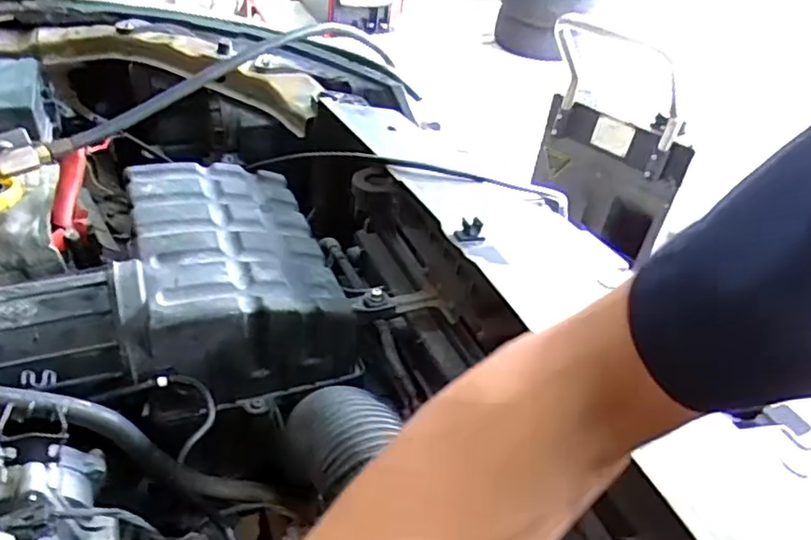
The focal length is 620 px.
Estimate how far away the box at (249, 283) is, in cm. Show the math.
Edge pixels: (117, 304), (352, 304)
Actual size ≈ 23.5 cm
Size in the image = 352 - 117 = 235 px
Distance from the camera = focal length × actual size / size in the image = 620 × 23.5 / 235 = 62.0 cm
